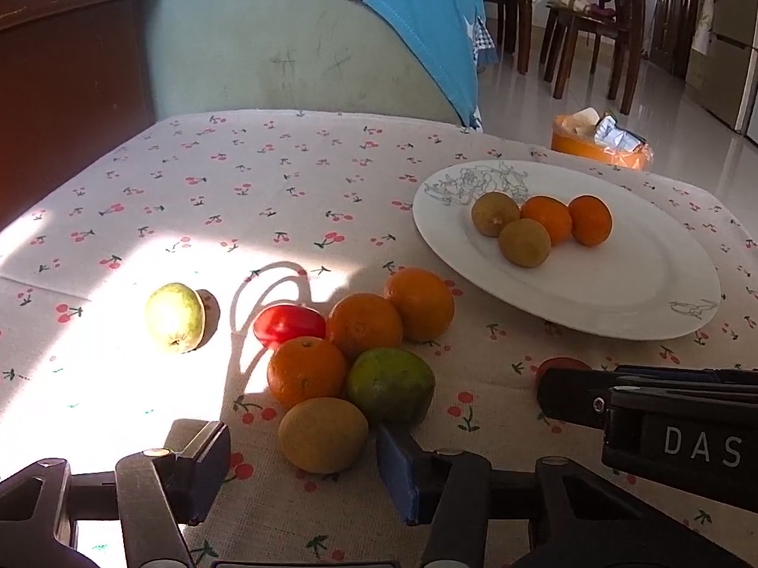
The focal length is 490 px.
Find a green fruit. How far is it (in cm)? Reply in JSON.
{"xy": [390, 385], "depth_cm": 16.6}
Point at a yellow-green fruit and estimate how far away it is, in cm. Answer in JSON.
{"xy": [322, 434], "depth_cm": 15.9}
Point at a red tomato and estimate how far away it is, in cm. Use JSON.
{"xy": [279, 323], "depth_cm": 20.3}
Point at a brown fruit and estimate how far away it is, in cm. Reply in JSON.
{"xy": [495, 209], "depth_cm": 26.1}
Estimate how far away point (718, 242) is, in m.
0.285
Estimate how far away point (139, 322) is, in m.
0.227
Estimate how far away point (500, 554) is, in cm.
13.6
